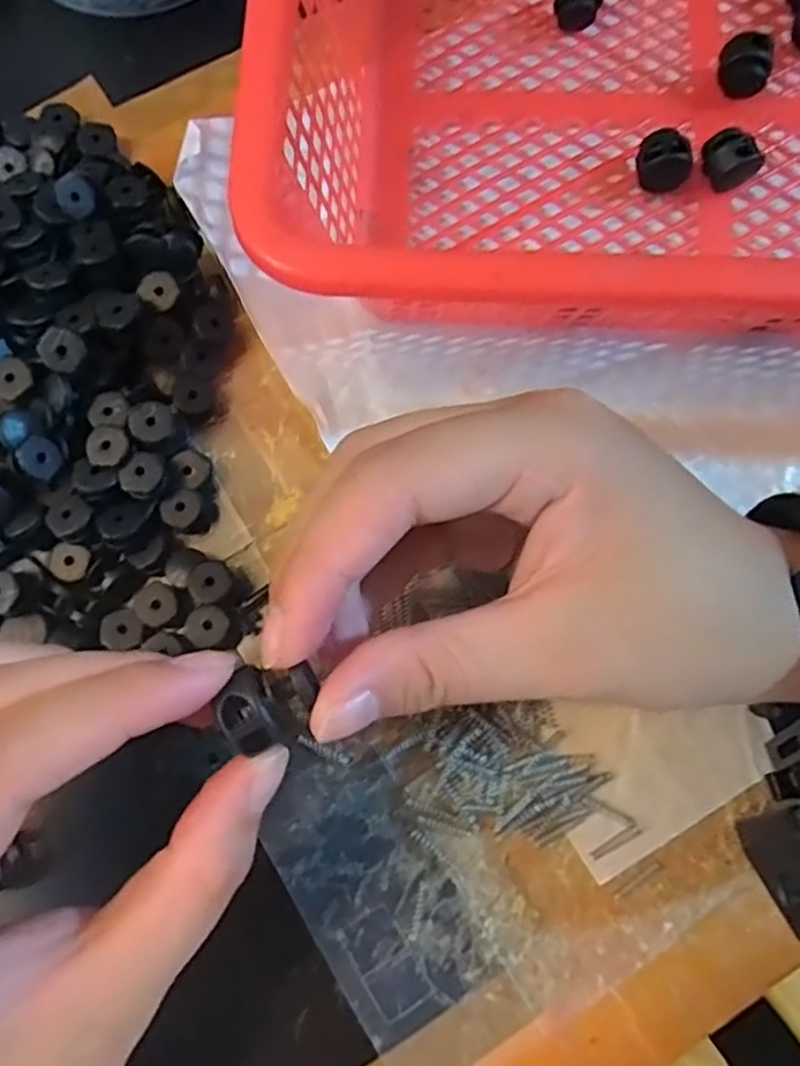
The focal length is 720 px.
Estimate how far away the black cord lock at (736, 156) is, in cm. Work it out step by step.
Endpoints: (703, 174), (757, 143)
Physical size ≈ 2.1 cm
Apparent size = √((757 − 703)² + (174 − 143)²) = 62 px
Depth = focal length × physical size ÷ apparent size = 720 × 2.1 ÷ 62 = 24.4 cm
